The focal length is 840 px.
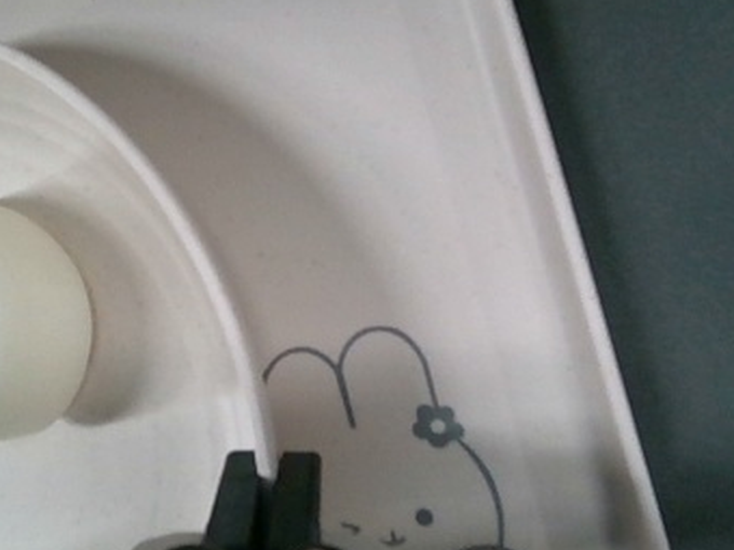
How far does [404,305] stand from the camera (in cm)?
17.9

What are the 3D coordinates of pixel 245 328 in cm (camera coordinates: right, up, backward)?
(-2.7, -1.2, -18.2)

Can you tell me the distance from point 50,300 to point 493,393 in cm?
9.5

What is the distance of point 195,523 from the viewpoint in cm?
18.6

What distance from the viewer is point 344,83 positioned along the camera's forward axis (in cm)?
17.8

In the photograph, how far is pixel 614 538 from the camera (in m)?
0.172

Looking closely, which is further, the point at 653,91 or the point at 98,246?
the point at 98,246

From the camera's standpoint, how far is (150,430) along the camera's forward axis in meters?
0.189

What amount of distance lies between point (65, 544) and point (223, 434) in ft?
0.165

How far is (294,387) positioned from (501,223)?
58mm

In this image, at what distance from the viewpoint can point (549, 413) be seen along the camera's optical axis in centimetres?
17.2

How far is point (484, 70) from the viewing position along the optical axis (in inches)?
6.67

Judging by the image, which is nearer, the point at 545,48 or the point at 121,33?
the point at 545,48

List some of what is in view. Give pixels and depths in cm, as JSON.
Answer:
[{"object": "line-drawn rabbit", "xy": [400, 454], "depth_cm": 18.1}]

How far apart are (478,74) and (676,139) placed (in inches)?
1.60

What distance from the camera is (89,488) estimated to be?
7.62 inches

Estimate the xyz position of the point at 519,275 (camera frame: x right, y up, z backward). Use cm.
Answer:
(3.0, 0.0, -17.1)
